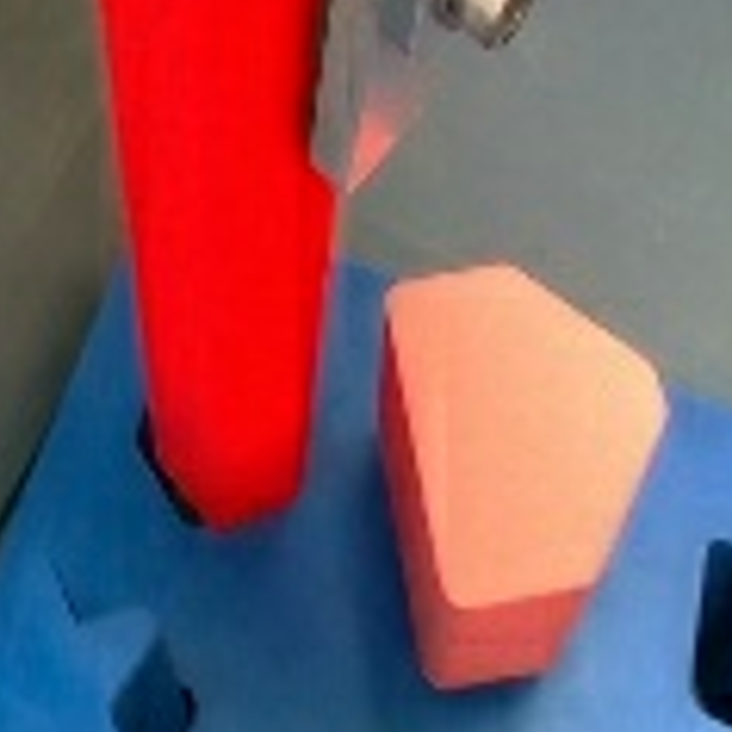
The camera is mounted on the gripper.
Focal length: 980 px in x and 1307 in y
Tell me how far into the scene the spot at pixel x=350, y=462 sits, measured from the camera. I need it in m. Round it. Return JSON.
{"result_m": 0.25}
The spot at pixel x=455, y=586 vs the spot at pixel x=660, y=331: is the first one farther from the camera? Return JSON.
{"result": false}
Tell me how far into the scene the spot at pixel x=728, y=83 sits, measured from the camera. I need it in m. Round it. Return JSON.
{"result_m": 0.36}
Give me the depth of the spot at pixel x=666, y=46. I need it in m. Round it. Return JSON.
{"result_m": 0.37}
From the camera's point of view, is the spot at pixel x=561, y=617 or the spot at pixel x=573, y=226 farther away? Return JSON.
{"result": "spot at pixel x=573, y=226"}
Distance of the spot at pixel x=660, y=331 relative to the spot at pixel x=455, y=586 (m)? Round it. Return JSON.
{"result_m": 0.16}
